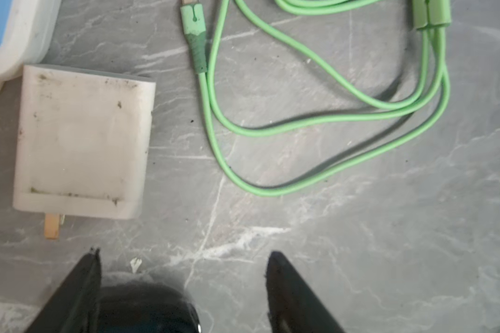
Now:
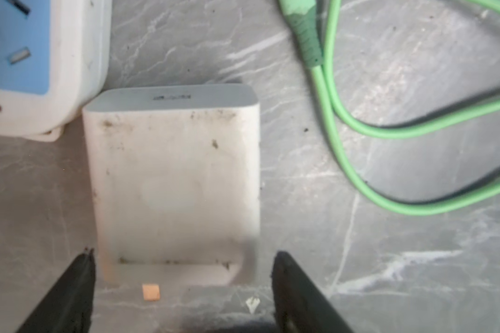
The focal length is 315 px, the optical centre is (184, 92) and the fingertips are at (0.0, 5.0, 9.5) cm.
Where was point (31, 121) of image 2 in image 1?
out of view
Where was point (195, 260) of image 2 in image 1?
[92, 195]
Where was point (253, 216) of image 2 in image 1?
[140, 165]
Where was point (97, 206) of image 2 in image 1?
[21, 142]
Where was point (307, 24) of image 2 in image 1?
[198, 42]
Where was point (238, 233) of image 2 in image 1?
[127, 176]
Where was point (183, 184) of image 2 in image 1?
[92, 132]
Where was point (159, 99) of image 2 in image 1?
[85, 72]
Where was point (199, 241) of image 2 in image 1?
[97, 179]
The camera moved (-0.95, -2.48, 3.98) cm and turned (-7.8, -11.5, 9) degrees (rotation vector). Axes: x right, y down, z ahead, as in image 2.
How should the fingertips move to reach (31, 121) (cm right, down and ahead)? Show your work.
Match in image 1: out of view, so can't triangulate
Depth ≈ 9.7 cm
Right of the camera = (x - centre x) × depth / focal length = (31 - 184) × 9.7 / 315 = -4.7 cm
Down from the camera = (y - centre y) × depth / focal length = (121 - 92) × 9.7 / 315 = 0.9 cm
From the fingertips = (right, down, depth) - fingertips = (-4.7, 0.9, 9.7) - (0.0, 5.0, 9.5) = (-4.7, -4.1, 0.2) cm
Between the fingers? no
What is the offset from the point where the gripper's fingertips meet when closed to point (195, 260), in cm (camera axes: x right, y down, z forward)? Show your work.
Match in image 1: (92, 195)
Lens distortion: small
Corrected for the turn = (92, 195) rotated by (7.8, 11.5, -9) degrees = (172, 154)
Parallax in y = 154 - 260 = -106 px
Pixels from centre = 154 - 92 = 62 px
Depth = (focal length × move down - pixels from centre × move ahead) / parallax = (315 × (-2.48) - 62 × 3.98) / (-106) = (-781.2 - 246.76) / (-106) = -1027.96 / (-106) = 9.7 cm
Right of the camera ≈ 0.3 cm
Down from the camera ≈ 4.9 cm
From the fingertips = (right, down, depth) - fingertips = (0.3, 4.9, 9.7) - (0.0, 5.0, 9.5) = (0.3, -0.1, 0.2) cm
Between the fingers? yes
